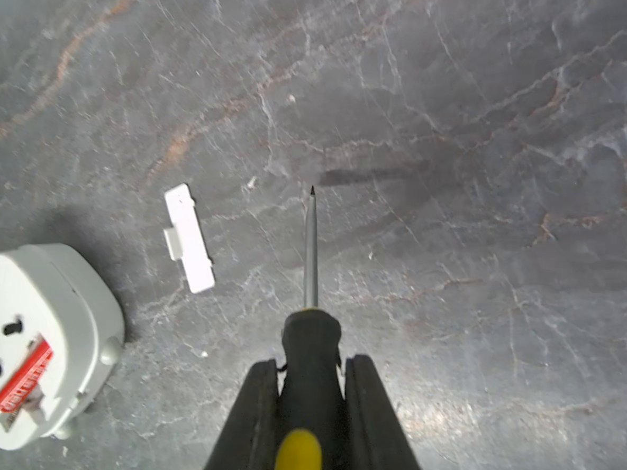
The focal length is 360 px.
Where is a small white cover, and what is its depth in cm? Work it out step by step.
Location: (189, 237)
Endpoints: (170, 189), (200, 291)
Span in pixels = √((200 - 170)² + (291 - 189)²) = 106 px
Actual span ≈ 5.9 cm
Depth = focal length · actual span / span in pixels = 360 · 5.9 / 106 = 20.0 cm
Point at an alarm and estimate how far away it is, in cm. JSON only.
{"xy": [46, 286], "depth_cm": 20.1}
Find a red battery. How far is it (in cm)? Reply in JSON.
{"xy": [24, 377], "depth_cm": 19.6}
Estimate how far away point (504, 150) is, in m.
0.16
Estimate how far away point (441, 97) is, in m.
0.17
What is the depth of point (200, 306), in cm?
20.6
